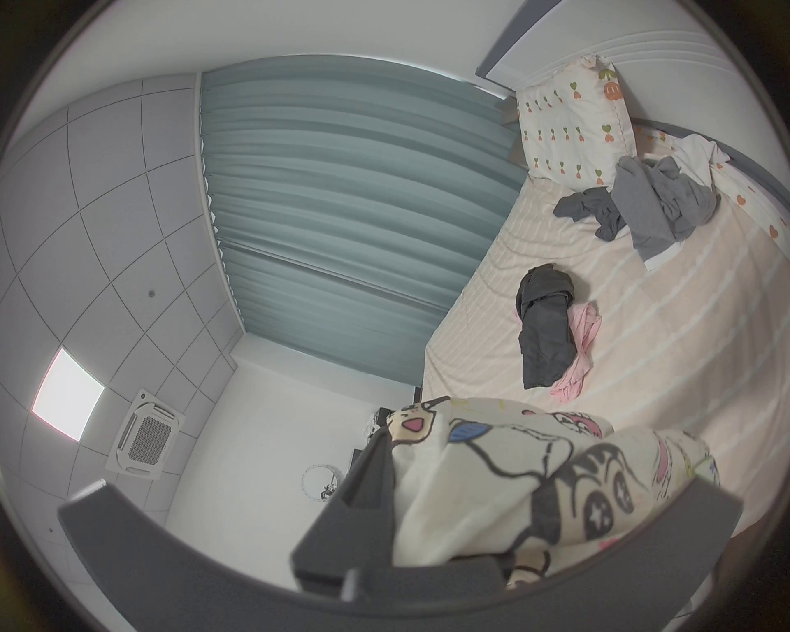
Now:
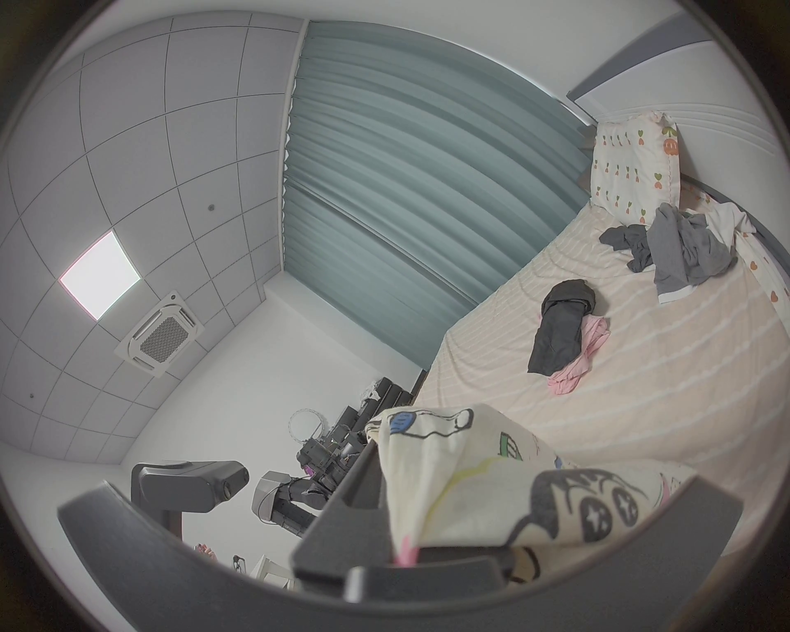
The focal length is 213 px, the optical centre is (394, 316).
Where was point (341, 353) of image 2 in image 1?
[330, 398]
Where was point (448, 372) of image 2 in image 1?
[441, 391]
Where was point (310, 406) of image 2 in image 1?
[318, 461]
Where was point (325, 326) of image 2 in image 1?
[305, 377]
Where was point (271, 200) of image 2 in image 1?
[211, 267]
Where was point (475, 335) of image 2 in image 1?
[455, 346]
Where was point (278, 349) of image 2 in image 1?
[265, 414]
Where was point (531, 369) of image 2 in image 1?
[528, 384]
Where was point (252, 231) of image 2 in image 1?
[201, 304]
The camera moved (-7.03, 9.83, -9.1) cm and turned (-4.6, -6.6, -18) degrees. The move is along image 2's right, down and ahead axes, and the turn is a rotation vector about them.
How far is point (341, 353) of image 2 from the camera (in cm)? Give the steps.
In image 1: (330, 398)
Lens distortion: small
Without the rotation = (330, 398) rotated by (4.6, 6.6, 18) degrees = (339, 358)
Parallax in y = 358 - 353 = 5 px, too small to triangulate
Depth ~ 320.7 cm
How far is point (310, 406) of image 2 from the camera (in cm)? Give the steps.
In image 1: (318, 461)
Lens distortion: too large to triangulate
Depth ~ 281.5 cm
